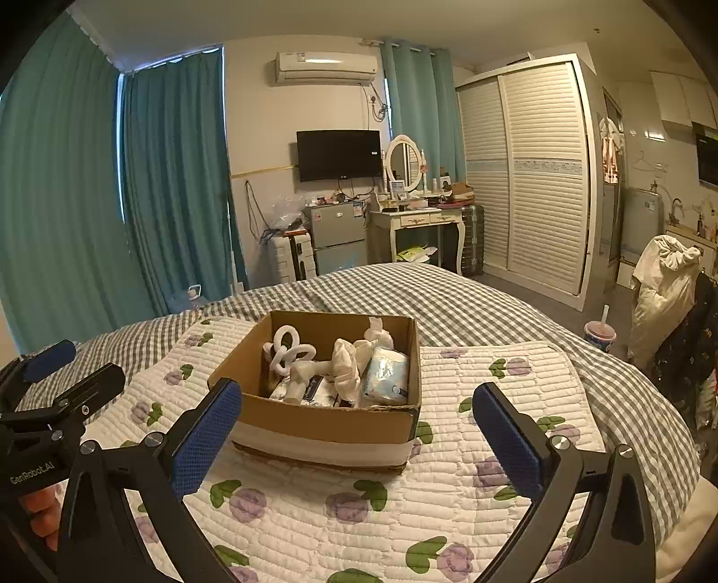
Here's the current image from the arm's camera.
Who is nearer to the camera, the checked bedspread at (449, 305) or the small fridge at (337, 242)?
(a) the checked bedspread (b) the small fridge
a
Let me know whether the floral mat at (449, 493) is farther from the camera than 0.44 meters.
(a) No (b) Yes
a
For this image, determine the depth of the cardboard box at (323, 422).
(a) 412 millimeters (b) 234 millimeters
b
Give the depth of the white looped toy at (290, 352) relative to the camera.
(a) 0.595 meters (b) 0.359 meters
b
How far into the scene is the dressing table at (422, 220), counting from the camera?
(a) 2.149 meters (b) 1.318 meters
a
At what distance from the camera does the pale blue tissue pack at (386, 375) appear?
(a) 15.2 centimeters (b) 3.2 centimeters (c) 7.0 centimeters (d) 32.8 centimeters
d
